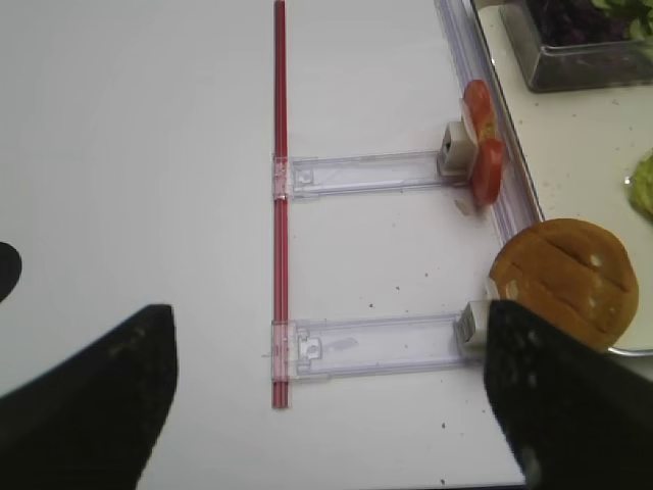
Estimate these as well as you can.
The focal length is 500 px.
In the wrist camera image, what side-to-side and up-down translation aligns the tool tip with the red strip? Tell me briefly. Translate 2.9 cm left and 14.4 cm down.
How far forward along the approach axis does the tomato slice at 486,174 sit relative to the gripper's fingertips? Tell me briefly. About 22.4 cm, forward only.
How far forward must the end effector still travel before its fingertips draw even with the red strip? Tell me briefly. 15.6 cm in the pointing direction.
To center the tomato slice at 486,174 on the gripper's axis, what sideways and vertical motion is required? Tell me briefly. Go 10.9 cm right and 2.4 cm down.
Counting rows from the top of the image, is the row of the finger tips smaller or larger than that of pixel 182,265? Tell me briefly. The row number is larger for the finger tips.
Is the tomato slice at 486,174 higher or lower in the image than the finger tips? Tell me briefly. The tomato slice at 486,174 is higher in the image.
